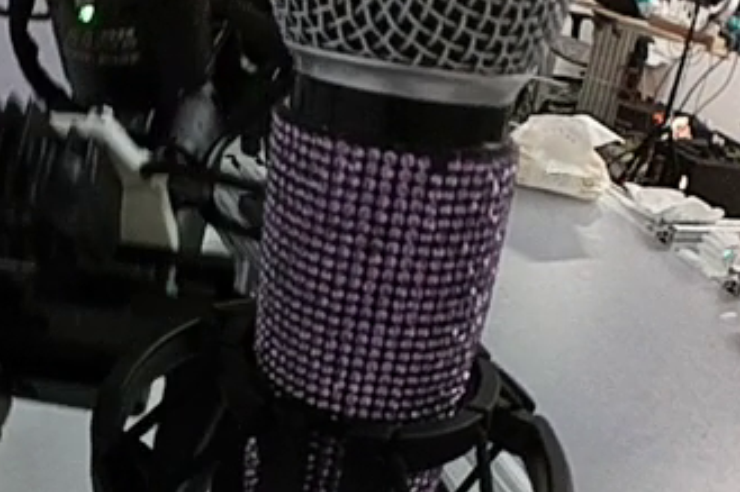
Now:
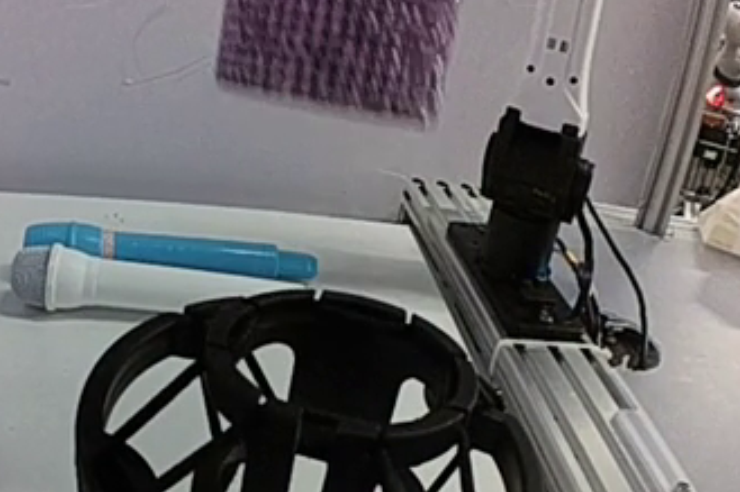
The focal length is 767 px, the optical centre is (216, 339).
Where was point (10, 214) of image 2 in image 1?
out of view
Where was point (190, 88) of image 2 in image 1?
out of view
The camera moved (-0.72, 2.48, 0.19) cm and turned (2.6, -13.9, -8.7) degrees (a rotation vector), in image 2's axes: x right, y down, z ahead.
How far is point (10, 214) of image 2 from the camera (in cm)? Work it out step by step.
Match in image 1: out of view, so can't triangulate
Estimated depth ≈ 69.9 cm
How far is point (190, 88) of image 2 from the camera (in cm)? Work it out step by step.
Match in image 1: out of view, so can't triangulate
Estimated depth ≈ 74.1 cm
